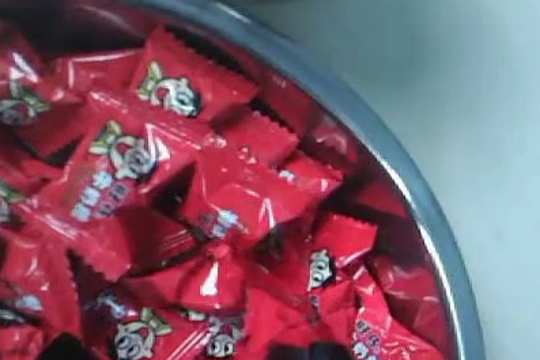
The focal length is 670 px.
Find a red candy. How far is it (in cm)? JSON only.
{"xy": [176, 79], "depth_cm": 16.6}
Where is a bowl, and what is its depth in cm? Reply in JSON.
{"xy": [74, 3], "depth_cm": 15.5}
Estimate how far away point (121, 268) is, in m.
0.160
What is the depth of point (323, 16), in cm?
20.3
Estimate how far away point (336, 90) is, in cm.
16.9
